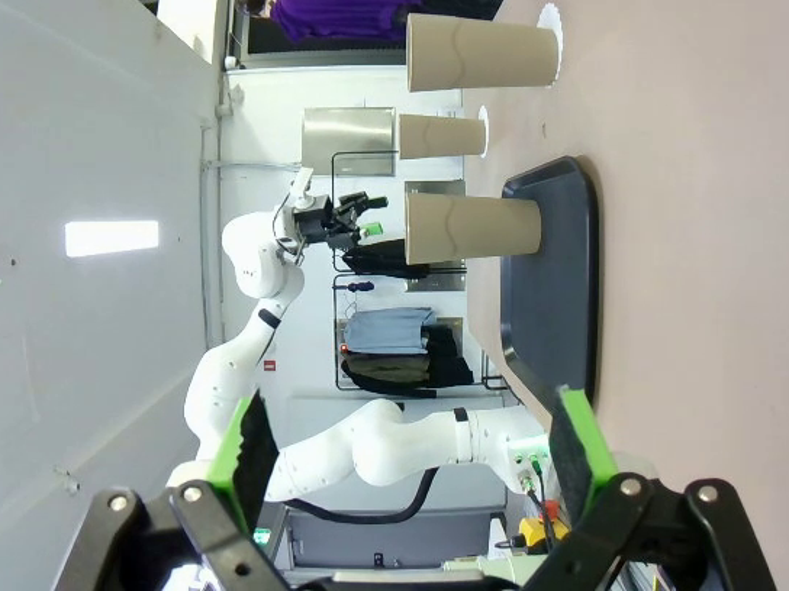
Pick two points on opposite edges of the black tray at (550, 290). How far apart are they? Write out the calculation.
Actual span ≈ 25.9 cm
Opposite edges: (549, 164), (549, 407)
Apparent span = 407 − 164 = 243 px
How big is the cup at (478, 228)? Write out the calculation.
Actual span ≈ 15.6 cm
Opposite edges: (406, 228), (540, 228)
Apparent span = 540 − 406 = 134 px
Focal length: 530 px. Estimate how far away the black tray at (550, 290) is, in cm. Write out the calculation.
Distance from the camera = focal length × actual span / apparent span = 530 × 25.9 / 243 = 56.5 cm
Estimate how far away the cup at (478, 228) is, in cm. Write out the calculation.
Distance from the camera = focal length × actual span / apparent span = 530 × 15.6 / 134 = 61.7 cm
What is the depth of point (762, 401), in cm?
21.4
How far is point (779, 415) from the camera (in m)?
0.20
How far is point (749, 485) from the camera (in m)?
0.21
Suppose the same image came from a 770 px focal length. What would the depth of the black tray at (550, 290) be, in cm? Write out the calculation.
Distance from the camera = focal length × actual span / apparent span = 770 × 25.9 / 243 = 82.1 cm
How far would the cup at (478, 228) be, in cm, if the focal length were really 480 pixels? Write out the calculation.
Distance from the camera = focal length × actual span / apparent span = 480 × 15.6 / 134 = 55.9 cm
